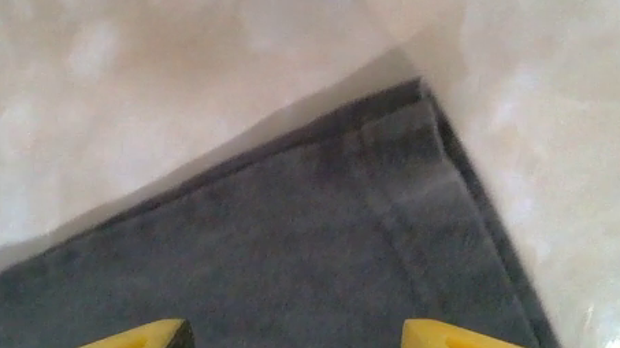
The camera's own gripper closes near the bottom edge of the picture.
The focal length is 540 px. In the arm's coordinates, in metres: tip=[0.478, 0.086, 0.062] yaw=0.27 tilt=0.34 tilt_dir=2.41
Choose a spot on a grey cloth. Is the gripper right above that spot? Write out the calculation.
Grey cloth: at (355, 226)
Where the gripper would land: (331, 243)
Gap right in the image ≈ 0.005 m
Gap up in the image ≈ 0.005 m
Image right, in the arm's axes = (cos(yaw), sin(yaw)) = (cos(0.27), sin(0.27)) = (0.964, 0.267)
Image up, in the arm's axes = (-sin(yaw), cos(yaw)) = (-0.267, 0.964)
Move = gap right * image right + gap up * image up = 0.005 * (0.964, 0.267) + 0.005 * (-0.267, 0.964) = (0.003, 0.006) m
New position = tip + move = (0.478, 0.086) + (0.003, 0.006) = (0.481, 0.092) m
Length of the move = sqrt(0.003^2 + 0.006^2) = 0.007 m
Lined up (within 0.02 m)? 0.007 < 0.02, so yes
